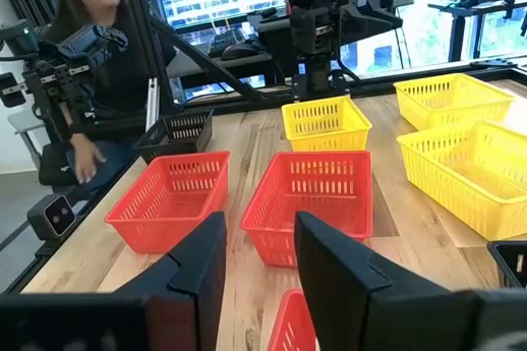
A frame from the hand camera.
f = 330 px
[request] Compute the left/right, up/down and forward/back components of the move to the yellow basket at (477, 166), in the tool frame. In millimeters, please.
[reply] right by 296, down by 84, forward by 285
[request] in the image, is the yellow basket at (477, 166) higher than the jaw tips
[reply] Yes
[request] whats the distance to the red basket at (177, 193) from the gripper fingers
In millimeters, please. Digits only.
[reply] 393
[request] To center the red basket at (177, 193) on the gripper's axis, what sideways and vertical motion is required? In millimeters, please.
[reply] left by 89, down by 152
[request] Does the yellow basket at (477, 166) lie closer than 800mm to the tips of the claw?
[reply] Yes
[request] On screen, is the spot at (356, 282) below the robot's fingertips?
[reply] Yes
